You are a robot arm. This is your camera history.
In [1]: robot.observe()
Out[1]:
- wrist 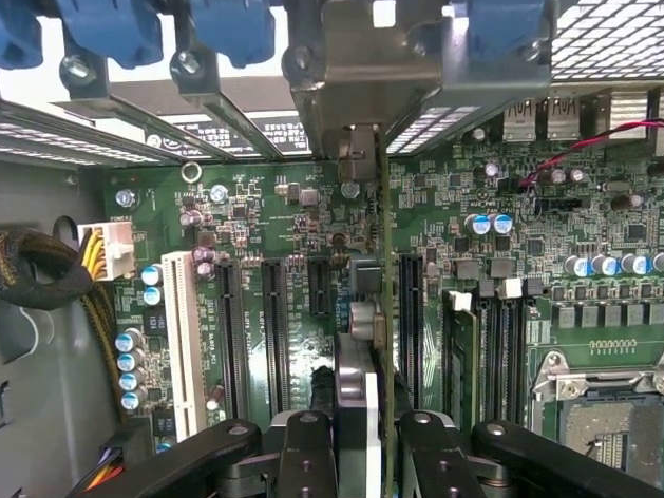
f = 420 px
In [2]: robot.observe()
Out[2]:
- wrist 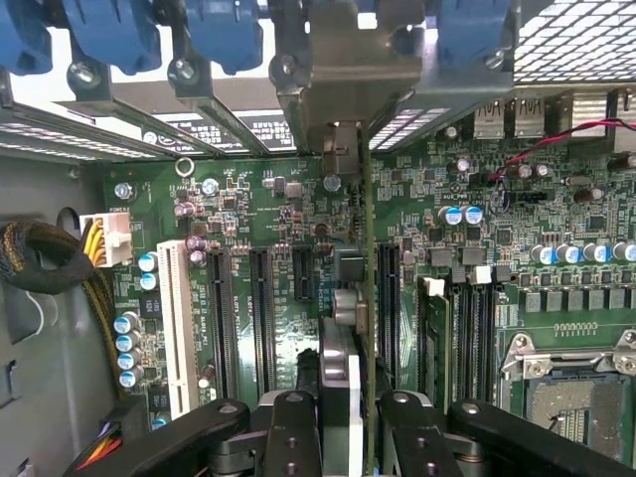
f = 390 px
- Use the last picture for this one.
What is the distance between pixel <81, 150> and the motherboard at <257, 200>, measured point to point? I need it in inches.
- roughly 2.9 inches
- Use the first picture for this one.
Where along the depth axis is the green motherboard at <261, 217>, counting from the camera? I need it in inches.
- Approximately 7.3 inches.
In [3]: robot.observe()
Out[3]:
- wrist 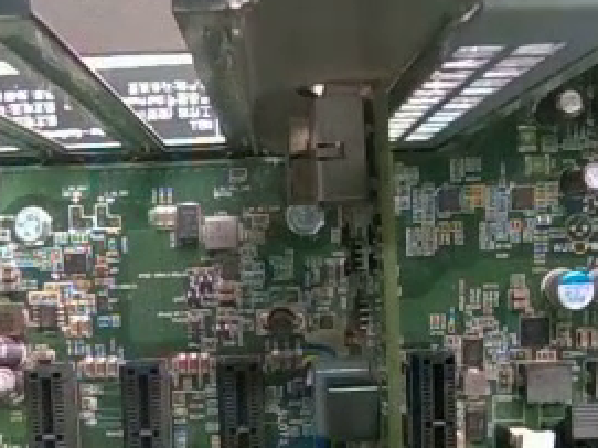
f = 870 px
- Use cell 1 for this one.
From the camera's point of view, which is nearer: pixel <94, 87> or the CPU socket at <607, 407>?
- Pixel <94, 87> sits closer.
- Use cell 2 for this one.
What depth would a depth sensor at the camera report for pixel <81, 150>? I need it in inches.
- Its depth is about 5.6 inches.
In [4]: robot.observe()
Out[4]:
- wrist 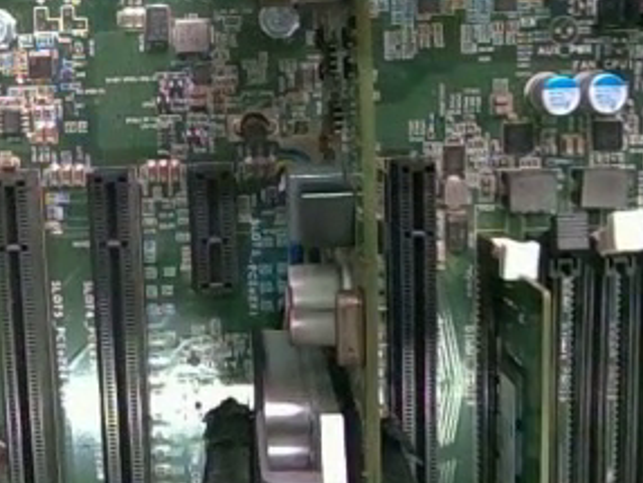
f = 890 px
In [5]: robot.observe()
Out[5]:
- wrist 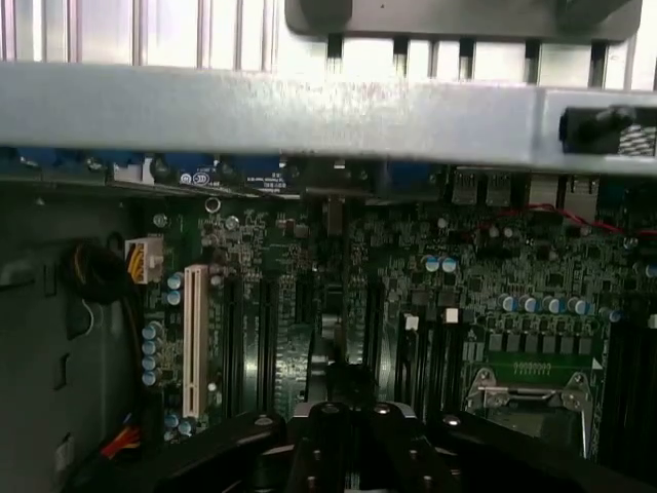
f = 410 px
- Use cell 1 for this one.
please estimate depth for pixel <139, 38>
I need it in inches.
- About 2.6 inches.
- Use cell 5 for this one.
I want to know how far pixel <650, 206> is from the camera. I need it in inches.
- I'd estimate 9.0 inches.
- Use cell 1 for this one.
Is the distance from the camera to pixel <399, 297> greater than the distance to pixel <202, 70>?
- yep
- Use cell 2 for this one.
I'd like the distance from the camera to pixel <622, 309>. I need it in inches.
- 7.6 inches.
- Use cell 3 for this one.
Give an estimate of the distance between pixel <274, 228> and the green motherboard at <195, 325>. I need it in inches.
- About 1.1 inches.
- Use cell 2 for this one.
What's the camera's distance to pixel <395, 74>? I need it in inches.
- Close to 3.0 inches.
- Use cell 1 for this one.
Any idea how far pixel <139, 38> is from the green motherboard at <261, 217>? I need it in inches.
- Straight line: 4.8 inches.
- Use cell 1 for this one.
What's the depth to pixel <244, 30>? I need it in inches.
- That's 2.5 inches.
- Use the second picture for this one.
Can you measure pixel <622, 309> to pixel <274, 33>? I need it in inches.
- Looks like 8.4 inches.
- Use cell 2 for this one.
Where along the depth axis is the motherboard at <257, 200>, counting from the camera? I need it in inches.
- Somewhere near 7.4 inches.
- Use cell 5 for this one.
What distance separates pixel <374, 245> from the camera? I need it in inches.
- It's roughly 9.1 inches from the lens.
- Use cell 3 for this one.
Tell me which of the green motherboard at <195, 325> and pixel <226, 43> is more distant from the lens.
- The green motherboard at <195, 325> is more distant.
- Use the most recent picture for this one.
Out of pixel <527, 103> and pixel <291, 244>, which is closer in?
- Looks like pixel <527, 103>.
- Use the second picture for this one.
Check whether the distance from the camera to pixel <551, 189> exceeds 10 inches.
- nope
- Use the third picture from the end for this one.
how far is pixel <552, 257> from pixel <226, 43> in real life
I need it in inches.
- Best guess: 4.5 inches.
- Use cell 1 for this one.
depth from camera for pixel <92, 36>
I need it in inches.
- Roughly 2.5 inches from the viewpoint.
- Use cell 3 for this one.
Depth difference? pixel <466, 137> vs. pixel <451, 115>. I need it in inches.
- 1.4 inches more distance.
